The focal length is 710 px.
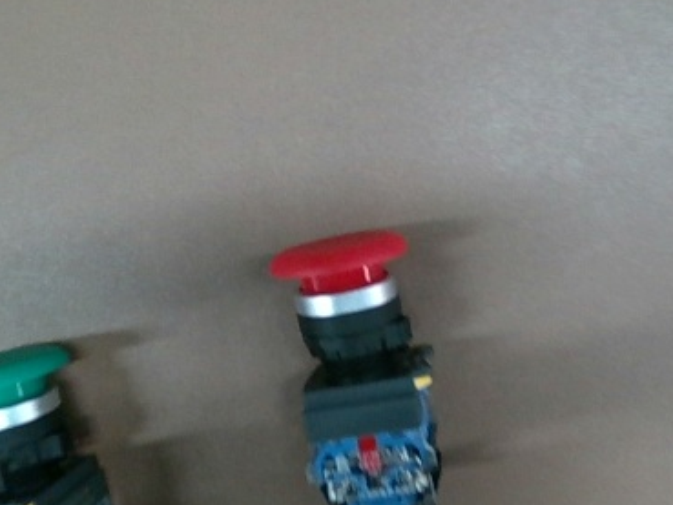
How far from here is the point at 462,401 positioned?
221mm

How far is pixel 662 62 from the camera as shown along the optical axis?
0.199 meters

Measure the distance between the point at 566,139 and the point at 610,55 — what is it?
28 millimetres

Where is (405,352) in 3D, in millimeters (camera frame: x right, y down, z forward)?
(21, 30, 206)

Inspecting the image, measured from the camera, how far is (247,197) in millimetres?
226

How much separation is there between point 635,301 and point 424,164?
0.078m

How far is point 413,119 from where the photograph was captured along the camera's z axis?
0.214 m

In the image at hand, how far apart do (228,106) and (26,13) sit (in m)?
0.067

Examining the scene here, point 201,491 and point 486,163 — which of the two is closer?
point 486,163

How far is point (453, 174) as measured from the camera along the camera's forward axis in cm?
21.4

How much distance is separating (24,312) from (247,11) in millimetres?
119

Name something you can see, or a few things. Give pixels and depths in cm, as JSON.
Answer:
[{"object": "red cap", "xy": [338, 259], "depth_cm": 19.6}]

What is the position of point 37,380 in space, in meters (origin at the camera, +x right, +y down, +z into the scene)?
(-0.088, 0.038, 0.223)

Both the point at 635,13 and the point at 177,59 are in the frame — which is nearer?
the point at 635,13

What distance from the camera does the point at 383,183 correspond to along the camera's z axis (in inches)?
8.58

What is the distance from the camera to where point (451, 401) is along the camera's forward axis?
22.2 centimetres

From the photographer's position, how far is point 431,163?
0.215 metres
